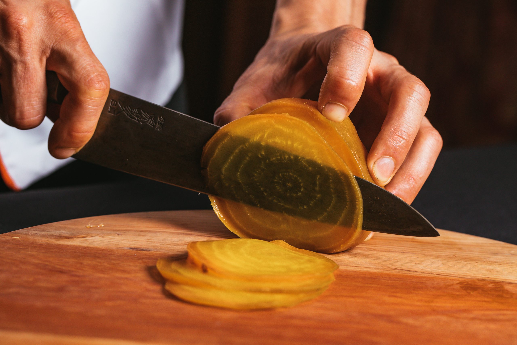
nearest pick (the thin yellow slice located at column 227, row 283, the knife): the thin yellow slice
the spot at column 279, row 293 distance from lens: 278 millimetres
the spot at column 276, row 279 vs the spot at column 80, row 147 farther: the spot at column 80, row 147
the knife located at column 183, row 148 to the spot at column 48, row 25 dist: 95 millimetres
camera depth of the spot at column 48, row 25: 319 millimetres
